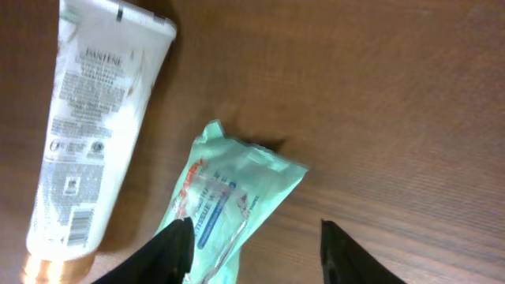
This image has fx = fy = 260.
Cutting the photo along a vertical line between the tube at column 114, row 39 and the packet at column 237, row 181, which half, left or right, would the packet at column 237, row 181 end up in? right
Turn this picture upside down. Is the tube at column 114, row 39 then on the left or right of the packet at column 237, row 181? right
